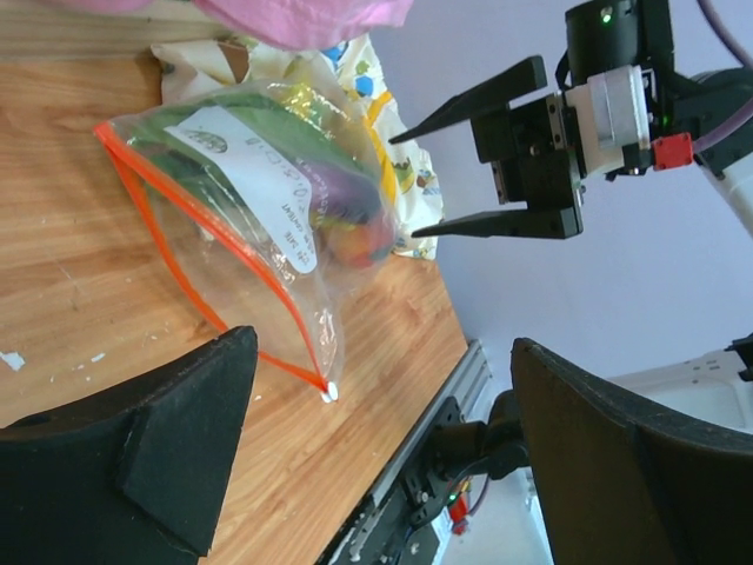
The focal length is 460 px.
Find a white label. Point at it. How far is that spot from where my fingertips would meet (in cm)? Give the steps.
Where the fingertips would meet: pixel (381, 344), depth ~ 14.9 cm
White label: pixel (271, 185), depth ~ 30.0 cm
Ahead = object depth - fingertip depth = 30.0 - 14.9 = 15.1 cm
Right of the fingertips ~ -7.3 cm
Down from the fingertips ~ -8.5 cm
Straight-line distance = sqrt(ahead**2 + right**2 + down**2) = sqrt(15.1**2 + (-7.3)**2 + (-8.5)**2) = 18.8 cm
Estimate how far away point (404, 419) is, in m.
0.542
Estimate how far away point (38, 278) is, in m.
0.248
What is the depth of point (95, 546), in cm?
7.2
